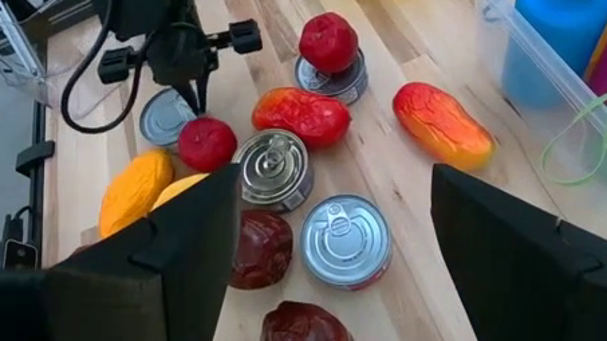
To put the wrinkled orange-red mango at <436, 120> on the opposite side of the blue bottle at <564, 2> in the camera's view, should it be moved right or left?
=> right
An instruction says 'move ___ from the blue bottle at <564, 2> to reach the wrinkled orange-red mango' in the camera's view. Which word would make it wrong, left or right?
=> right
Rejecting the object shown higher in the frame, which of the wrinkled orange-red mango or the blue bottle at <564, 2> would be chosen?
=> the wrinkled orange-red mango
